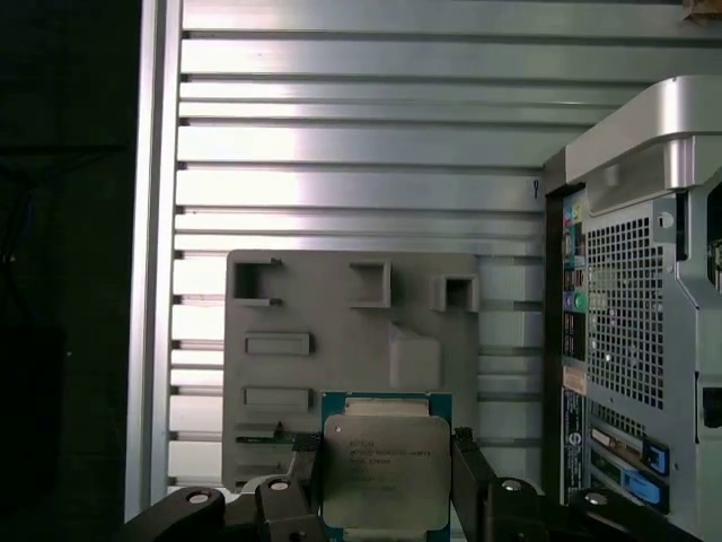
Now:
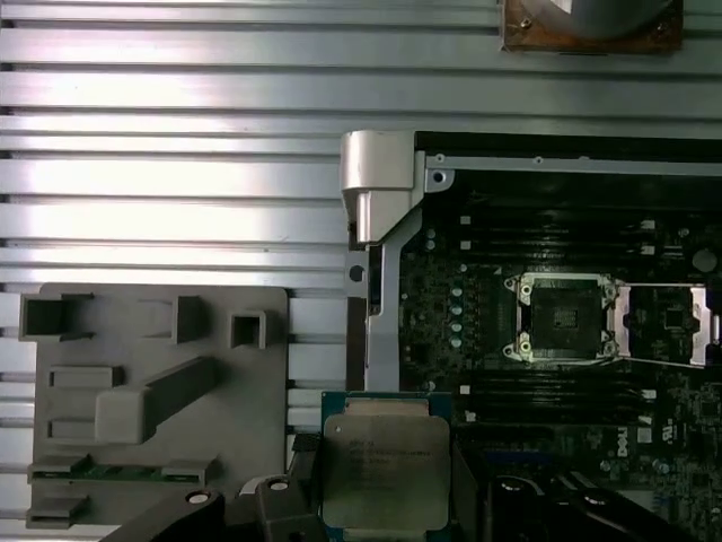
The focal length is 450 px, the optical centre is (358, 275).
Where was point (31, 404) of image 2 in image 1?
[219, 372]
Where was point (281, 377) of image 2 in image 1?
[473, 344]
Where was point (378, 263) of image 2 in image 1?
[682, 211]
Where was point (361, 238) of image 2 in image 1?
[673, 185]
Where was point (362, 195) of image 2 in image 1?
[676, 142]
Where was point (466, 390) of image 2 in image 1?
hidden
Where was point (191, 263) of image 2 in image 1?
[377, 230]
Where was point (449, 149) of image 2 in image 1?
out of view
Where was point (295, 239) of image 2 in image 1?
[482, 207]
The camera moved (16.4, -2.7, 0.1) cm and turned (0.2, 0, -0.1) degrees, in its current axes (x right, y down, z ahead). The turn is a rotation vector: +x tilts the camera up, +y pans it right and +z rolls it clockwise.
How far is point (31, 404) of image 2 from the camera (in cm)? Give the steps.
In image 1: (219, 372)
Lens distortion: small
Without the rotation = (219, 372) rotated by (-0.2, 0, 0.1) degrees = (219, 373)
Shift in x = 219 - 31 = 188 px
Pixels from centre = 219 - 358 = -139 px
Depth = (focal length * move right - pixels from centre * move ahead) / shift = (450 * 16.4 - (-139) * 0.1) / 188 = (7380 - (-13.9)) / 188 = 7393.9 / 188 = 39.3 cm
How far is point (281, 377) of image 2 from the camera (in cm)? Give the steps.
In image 1: (473, 344)
Lens distortion: small
Without the rotation = (473, 344) rotated by (-0.2, 0, 0.1) degrees = (473, 346)
Shift in x = 473 - 281 = 192 px
Pixels from centre = 473 - 358 = 115 px
Depth = (focal length * move right - pixels from centre * move ahead) / shift = (450 * 16.4 - 115 * 0.1) / 192 = (7380 - 11.5) / 192 = 7368.5 / 192 = 38.4 cm
